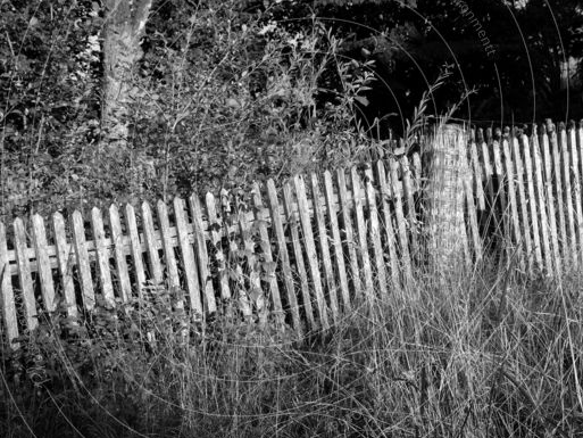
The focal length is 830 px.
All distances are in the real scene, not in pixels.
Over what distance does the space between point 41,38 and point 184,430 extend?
3.76 m

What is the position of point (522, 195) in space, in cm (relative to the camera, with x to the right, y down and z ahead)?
(185, -19, 663)

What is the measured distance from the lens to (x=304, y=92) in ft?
20.3

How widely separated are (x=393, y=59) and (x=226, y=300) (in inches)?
698

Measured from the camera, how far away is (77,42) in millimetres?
6325

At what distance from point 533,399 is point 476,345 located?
53 centimetres

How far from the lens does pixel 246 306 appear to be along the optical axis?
5.02 metres

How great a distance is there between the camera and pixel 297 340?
4.98 metres

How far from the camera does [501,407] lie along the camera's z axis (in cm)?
344

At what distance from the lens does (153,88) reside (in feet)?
20.8

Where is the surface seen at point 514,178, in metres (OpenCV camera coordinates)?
(1.78, -0.33, 6.62)

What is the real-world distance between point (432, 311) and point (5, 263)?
2.25 meters

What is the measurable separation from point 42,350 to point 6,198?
4.37 feet

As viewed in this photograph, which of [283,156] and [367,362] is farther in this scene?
[283,156]

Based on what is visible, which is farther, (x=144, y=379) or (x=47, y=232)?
(x=47, y=232)

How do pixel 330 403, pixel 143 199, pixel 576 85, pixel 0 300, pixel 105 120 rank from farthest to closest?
pixel 576 85 > pixel 105 120 > pixel 143 199 > pixel 0 300 > pixel 330 403

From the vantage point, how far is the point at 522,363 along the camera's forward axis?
361 centimetres

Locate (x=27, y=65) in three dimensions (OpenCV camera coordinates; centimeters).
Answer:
(-196, -114, 616)

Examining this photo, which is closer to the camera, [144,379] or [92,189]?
[144,379]

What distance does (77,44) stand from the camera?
20.8ft

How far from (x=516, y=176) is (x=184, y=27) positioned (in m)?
3.32

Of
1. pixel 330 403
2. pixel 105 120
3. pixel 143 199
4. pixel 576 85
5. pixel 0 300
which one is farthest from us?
pixel 576 85

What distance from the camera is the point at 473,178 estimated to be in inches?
252
